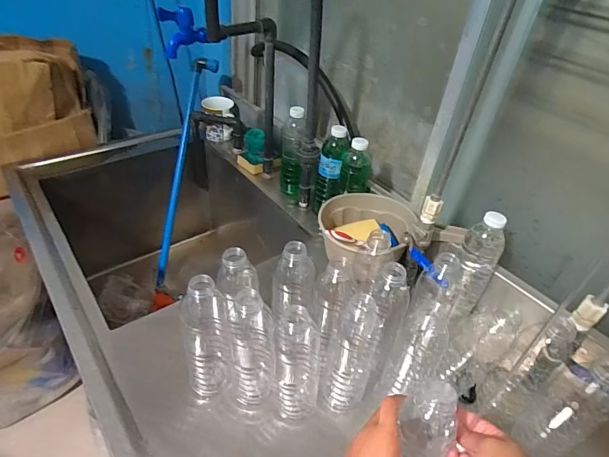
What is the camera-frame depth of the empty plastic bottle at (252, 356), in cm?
52.3
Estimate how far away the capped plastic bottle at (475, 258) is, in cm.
65.3
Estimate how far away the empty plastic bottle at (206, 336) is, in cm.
53.3
